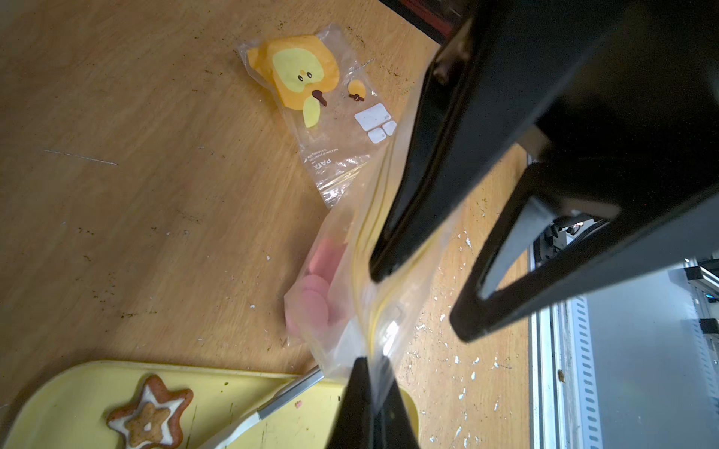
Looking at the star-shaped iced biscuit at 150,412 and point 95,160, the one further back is point 95,160.
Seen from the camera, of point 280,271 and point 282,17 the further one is point 282,17.
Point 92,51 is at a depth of 26 centimetres.
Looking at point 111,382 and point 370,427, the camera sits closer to point 370,427.
